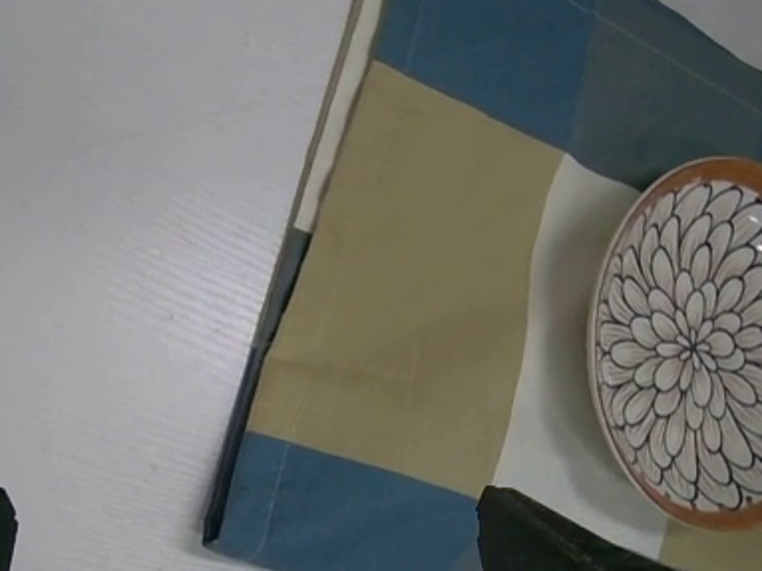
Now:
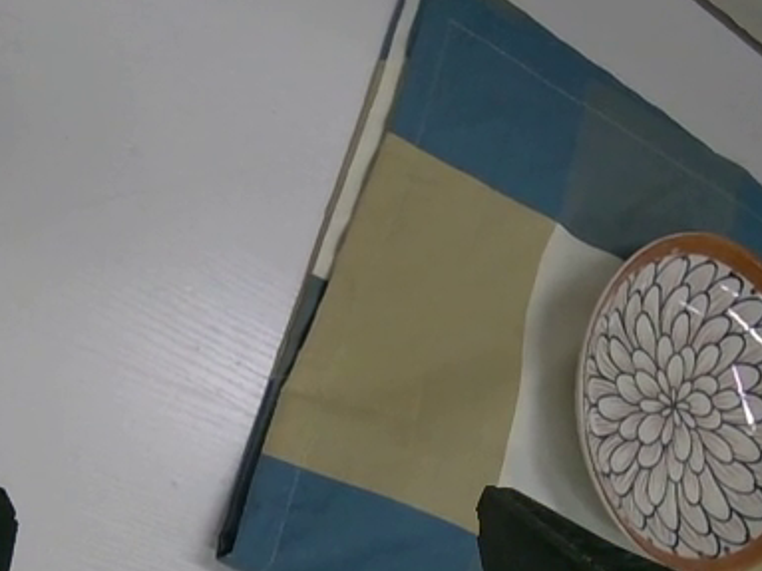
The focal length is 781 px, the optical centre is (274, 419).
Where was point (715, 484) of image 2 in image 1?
[737, 429]
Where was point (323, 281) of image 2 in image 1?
[306, 235]
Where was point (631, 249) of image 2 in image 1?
[648, 178]
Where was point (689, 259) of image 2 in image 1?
[711, 186]
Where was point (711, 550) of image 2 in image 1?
[732, 501]
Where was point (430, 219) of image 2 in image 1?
[424, 157]
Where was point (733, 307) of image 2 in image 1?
[758, 236]
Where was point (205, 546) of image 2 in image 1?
[191, 530]
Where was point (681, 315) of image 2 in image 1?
[702, 248]
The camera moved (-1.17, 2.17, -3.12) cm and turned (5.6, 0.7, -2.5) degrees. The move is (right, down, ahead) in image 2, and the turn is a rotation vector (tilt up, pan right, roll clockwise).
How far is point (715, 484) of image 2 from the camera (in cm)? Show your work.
In image 1: (737, 429)
Lens distortion: small
With the camera's turn undone = (737, 429) rotated by (-5.6, -0.7, 2.5) degrees = (725, 525)
Parallax in y = 525 - 484 = 41 px
Pixels from centre = 525 - 419 = 106 px
Depth = (focal length * move down - pixels from centre * move ahead) / parallax = (781 * 2.17 - 106 * (-3.12)) / 41 = (1694.77 - (-330.72)) / 41 = 2025.49 / 41 = 49.4 cm
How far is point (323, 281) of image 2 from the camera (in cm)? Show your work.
In image 1: (306, 235)
Lens distortion: small
With the camera's turn undone = (306, 235) rotated by (-5.6, -0.7, 2.5) degrees = (302, 315)
Parallax in y = 315 - 281 = 34 px
Pixels from centre = 315 - 419 = -104 px
Depth = (focal length * move down - pixels from centre * move ahead) / parallax = (781 * 2.17 - (-104) * (-3.12)) / 34 = (1694.77 - 324.48) / 34 = 1370.29 / 34 = 40.3 cm
